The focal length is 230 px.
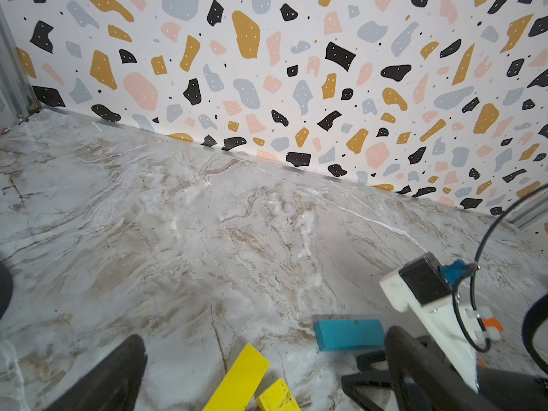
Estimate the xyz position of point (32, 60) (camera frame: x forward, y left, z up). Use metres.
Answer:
(0.360, 0.401, 0.225)

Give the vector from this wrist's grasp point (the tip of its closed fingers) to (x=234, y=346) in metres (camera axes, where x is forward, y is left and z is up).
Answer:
(0.147, 0.036, -0.088)

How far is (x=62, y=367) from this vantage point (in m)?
0.181

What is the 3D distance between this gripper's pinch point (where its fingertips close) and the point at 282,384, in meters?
0.169

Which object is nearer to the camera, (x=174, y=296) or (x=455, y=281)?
(x=455, y=281)

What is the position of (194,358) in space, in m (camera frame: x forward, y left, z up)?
(0.220, 0.080, -0.143)

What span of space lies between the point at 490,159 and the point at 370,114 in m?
0.328

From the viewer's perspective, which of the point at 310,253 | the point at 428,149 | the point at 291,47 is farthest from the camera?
the point at 428,149

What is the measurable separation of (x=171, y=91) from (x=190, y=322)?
0.369 m

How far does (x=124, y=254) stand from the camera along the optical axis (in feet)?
0.862

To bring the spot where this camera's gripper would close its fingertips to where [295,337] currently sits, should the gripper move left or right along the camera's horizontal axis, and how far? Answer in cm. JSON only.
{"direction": "right", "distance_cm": 3.1}

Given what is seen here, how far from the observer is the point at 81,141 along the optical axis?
0.356 meters

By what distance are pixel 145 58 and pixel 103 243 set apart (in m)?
0.295

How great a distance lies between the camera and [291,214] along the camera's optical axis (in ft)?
1.334

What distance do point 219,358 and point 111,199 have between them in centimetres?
24.2

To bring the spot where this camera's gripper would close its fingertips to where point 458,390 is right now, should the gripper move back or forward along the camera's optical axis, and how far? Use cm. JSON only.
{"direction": "back", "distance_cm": 2.7}

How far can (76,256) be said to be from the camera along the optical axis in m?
0.243

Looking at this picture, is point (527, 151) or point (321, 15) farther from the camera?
point (527, 151)

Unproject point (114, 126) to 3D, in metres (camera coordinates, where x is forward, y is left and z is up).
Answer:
(0.408, 0.294, 0.136)

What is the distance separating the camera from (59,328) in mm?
198

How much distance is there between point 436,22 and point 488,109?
0.716ft

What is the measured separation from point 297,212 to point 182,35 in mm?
326

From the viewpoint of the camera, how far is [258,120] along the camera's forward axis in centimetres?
46.6

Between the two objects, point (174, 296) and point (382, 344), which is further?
point (382, 344)

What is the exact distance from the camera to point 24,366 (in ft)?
0.569

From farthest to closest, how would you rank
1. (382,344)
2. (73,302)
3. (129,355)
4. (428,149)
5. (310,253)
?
(428,149) → (310,253) → (382,344) → (73,302) → (129,355)

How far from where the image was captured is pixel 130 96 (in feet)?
1.351
